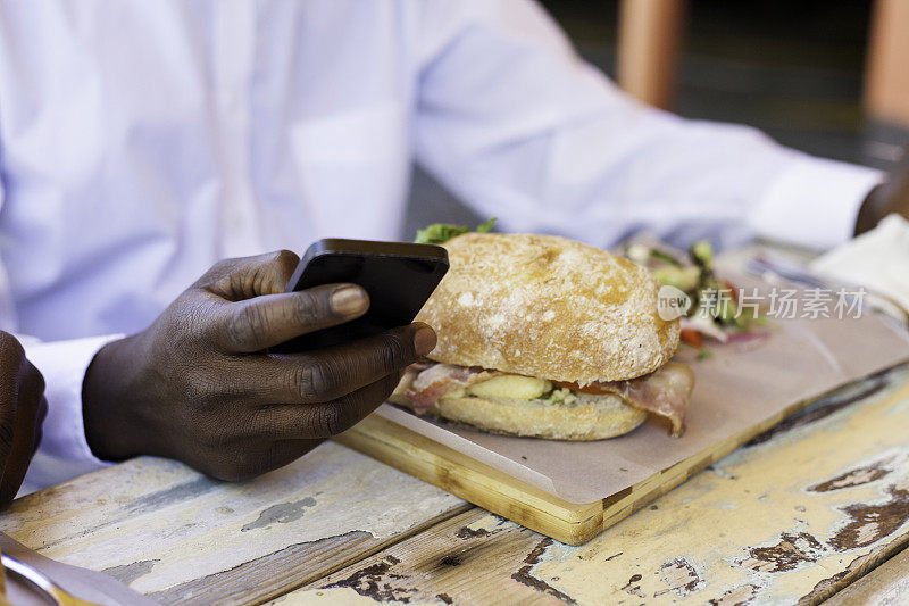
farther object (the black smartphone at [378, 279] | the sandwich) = The sandwich.
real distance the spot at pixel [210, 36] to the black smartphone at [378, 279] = 43.4cm.
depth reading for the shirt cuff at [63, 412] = 72.8cm.
